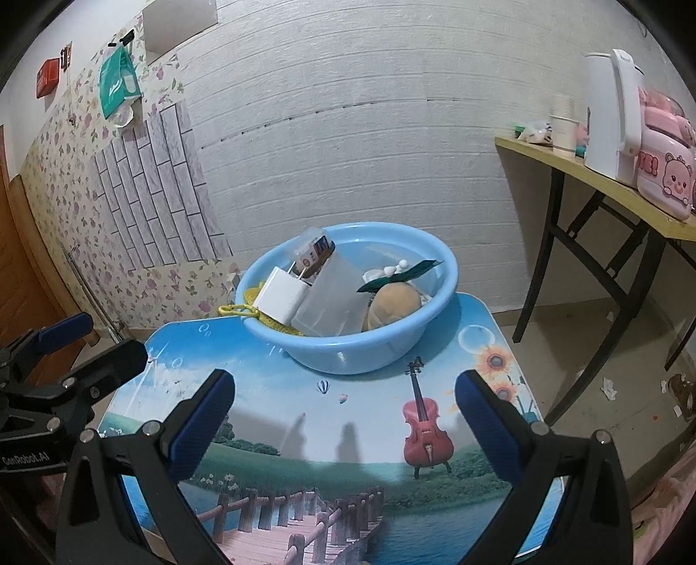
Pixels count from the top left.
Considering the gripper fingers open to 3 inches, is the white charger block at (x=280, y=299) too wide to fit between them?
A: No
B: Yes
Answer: A: No
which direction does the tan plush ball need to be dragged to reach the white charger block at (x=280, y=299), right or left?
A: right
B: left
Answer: B: left
